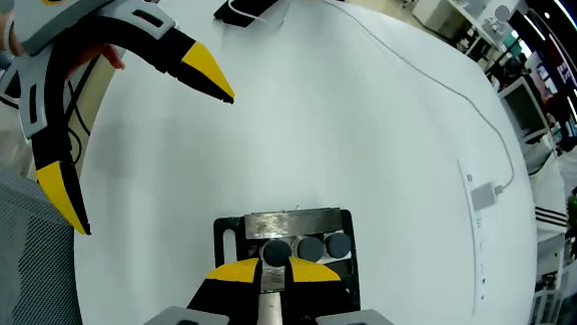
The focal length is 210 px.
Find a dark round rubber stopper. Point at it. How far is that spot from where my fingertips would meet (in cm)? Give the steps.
Where the fingertips would meet: at (273, 255), depth: about 12.5 cm
Dark round rubber stopper: at (277, 251), depth: about 12.4 cm
Forward = object depth - fingertip depth = 12.4 - 12.5 = -0.1 cm
Right of the fingertips: about 0.3 cm
Down from the fingertips: about -0.4 cm
Total distance = sqrt(forward^2 + right^2 + down^2) = sqrt((-0.1)^2 + 0.3^2 + (-0.4)^2) = 0.5 cm
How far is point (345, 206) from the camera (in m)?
0.21
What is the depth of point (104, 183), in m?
0.19
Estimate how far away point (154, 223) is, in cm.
18.7
